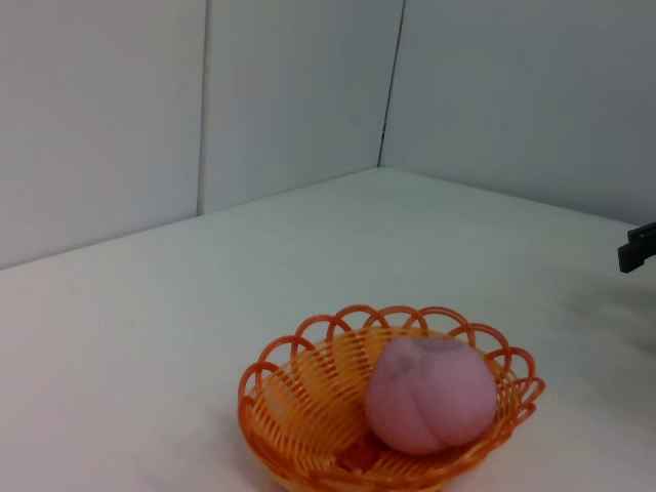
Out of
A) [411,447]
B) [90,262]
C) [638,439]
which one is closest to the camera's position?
[411,447]

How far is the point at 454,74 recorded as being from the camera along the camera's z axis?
32.88 inches

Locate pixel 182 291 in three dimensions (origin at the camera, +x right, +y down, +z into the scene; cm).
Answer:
(-9.9, 3.1, 45.0)

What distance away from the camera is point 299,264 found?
525 millimetres

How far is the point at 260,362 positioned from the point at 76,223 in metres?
0.267

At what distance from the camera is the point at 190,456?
292mm

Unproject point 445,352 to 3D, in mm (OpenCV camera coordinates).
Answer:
(59, 49, 295)

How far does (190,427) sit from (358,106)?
57.9cm

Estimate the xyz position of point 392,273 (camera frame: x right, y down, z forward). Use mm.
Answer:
(61, 21, 532)

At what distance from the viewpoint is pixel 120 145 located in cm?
50.9

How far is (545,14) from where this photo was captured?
0.764 m

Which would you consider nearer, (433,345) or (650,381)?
(433,345)

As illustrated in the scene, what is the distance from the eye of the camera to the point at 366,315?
1.471 ft

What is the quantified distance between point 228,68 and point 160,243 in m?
0.179

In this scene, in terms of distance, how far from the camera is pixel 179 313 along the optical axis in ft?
1.377

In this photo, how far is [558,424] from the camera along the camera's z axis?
1.156 ft

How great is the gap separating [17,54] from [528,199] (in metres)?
0.633

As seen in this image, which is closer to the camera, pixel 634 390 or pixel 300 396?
pixel 300 396

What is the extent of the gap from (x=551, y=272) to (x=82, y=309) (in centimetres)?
40.8

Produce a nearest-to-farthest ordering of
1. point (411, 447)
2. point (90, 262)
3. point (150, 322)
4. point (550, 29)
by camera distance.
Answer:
point (411, 447), point (150, 322), point (90, 262), point (550, 29)

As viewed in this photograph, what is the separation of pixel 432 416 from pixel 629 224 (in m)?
0.600

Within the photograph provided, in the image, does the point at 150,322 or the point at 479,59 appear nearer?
the point at 150,322

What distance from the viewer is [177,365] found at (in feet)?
1.184
